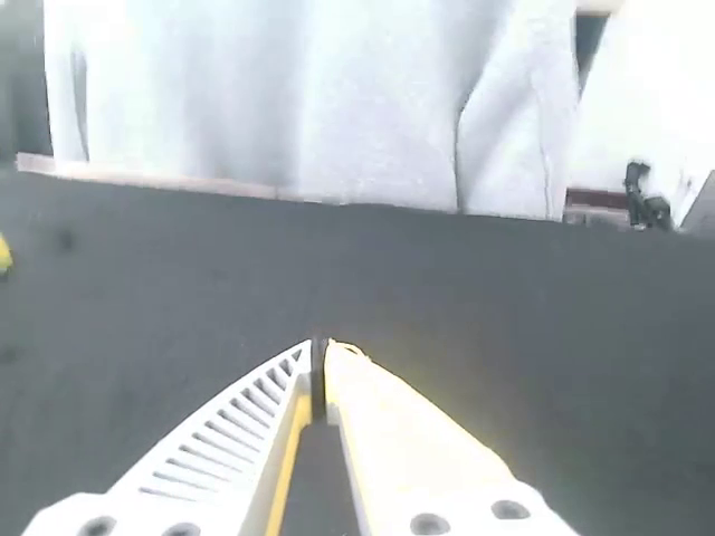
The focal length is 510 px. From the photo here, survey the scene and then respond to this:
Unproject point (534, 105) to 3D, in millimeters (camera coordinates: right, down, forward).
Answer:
(184, -152, 497)

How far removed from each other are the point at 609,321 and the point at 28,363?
412 mm

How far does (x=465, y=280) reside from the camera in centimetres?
41.0

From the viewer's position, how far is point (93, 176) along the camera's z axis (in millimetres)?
535

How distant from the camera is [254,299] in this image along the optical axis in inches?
15.49

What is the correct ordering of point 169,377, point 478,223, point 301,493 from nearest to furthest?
point 301,493
point 169,377
point 478,223

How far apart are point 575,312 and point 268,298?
0.764ft

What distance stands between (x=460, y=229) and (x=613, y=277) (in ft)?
0.42

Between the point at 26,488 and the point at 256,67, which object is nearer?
the point at 26,488

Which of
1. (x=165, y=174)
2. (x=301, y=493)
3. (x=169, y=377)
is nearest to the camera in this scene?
(x=301, y=493)

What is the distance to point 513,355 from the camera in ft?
1.15

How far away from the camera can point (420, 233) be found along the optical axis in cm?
45.9

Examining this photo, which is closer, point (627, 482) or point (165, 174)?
point (627, 482)

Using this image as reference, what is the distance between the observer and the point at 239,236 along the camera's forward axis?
457 millimetres

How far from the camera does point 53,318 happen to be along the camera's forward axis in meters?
0.38

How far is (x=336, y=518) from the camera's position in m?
0.27

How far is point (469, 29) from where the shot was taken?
46.8 centimetres

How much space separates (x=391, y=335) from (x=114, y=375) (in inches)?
7.47

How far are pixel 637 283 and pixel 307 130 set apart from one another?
13.42 inches

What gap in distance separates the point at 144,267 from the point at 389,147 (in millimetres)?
270

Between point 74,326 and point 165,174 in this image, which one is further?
point 165,174

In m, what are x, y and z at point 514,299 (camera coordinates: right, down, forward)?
(0.130, 0.030, 0.392)

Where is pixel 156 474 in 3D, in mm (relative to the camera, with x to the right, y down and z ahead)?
(-30, 34, 81)
